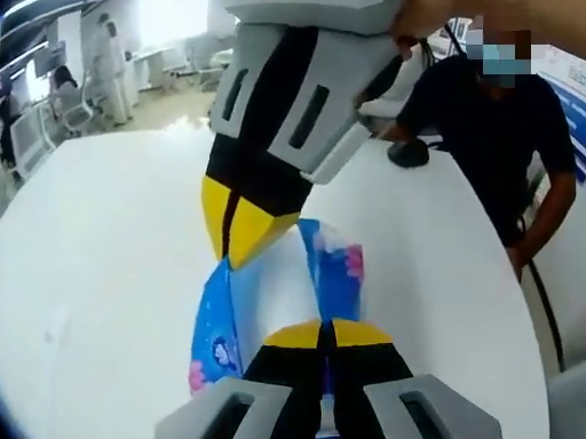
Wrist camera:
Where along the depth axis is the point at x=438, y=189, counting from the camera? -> Maybe 33.6 cm.
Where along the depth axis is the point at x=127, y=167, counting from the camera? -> Maybe 37.2 cm.
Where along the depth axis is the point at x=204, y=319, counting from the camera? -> Maybe 11.9 cm.
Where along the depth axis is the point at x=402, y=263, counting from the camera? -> Maybe 24.3 cm.
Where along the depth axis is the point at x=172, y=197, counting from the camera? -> Maybe 31.3 cm.
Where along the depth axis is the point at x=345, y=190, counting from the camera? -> Maybe 32.6 cm.
